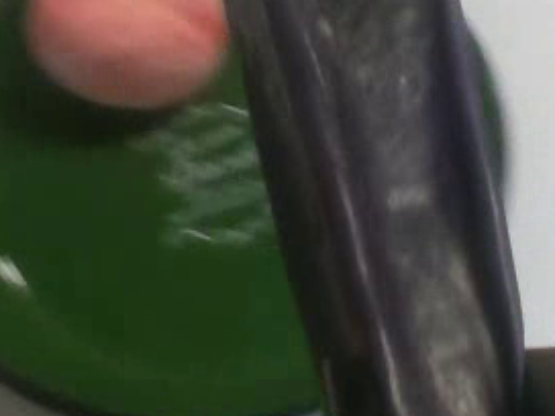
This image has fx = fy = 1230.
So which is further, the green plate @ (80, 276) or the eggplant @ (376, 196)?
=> green plate
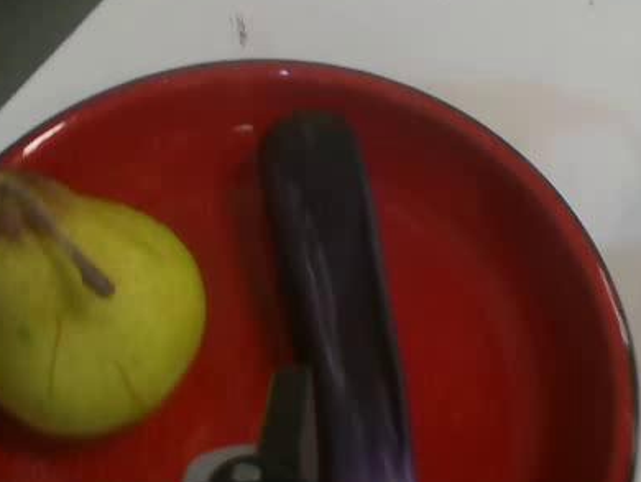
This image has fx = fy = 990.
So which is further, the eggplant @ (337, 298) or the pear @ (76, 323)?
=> eggplant
